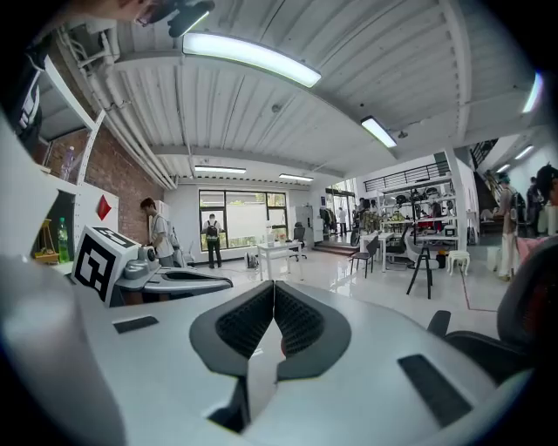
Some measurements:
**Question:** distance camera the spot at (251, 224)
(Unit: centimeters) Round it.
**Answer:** 513

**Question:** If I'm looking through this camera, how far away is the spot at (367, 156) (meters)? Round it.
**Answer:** 3.07

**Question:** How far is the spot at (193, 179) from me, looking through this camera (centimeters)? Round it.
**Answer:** 387

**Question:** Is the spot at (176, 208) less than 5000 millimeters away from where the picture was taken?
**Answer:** Yep

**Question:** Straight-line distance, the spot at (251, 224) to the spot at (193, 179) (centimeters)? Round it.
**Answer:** 265

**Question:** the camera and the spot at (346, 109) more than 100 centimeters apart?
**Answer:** Yep

